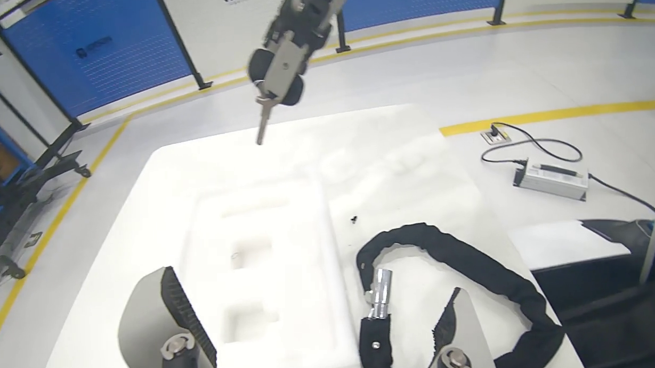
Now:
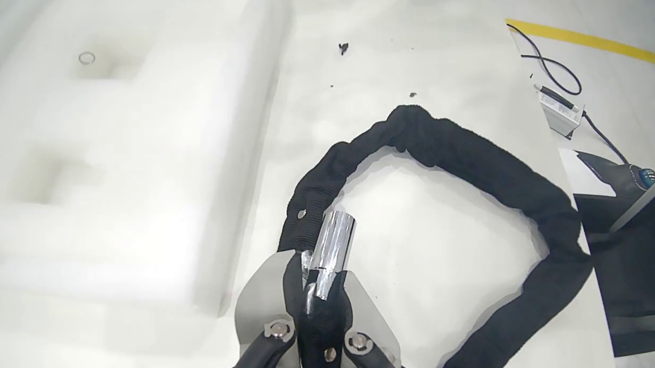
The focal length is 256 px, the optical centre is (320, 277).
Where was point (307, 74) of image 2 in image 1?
[334, 240]
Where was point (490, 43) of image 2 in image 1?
[453, 189]
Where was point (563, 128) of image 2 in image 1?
[573, 193]
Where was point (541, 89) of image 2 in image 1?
[540, 167]
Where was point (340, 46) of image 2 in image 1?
[352, 219]
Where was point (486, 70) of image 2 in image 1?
[453, 210]
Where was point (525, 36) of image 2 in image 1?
[515, 127]
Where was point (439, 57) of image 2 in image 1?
[418, 209]
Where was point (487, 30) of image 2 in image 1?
[450, 179]
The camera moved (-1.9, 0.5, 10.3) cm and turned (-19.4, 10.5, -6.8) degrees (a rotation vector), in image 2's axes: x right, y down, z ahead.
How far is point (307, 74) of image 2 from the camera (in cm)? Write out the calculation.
Match in image 1: (334, 240)
Lens distortion: too large to triangulate
Depth ≈ 20.5 cm
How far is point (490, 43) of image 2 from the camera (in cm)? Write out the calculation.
Match in image 1: (453, 189)
Lens distortion: too large to triangulate
Depth ≈ 23.2 cm
